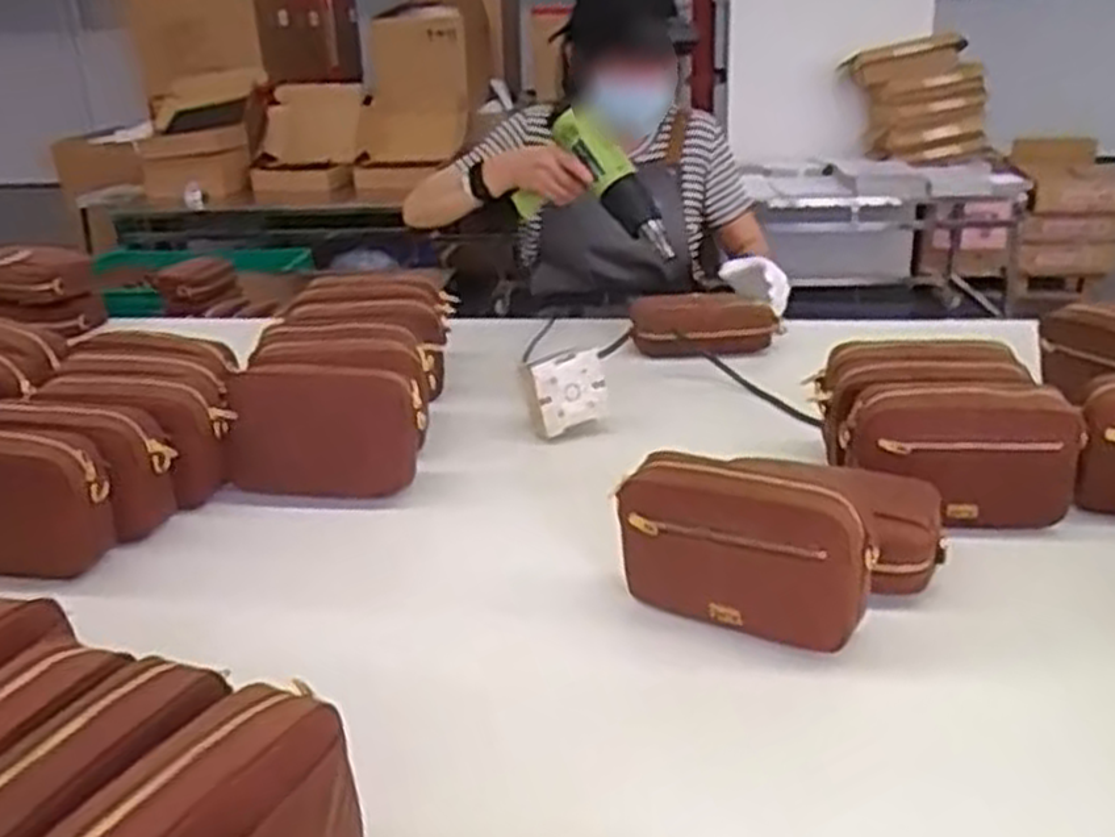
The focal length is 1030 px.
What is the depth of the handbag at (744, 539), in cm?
78.9
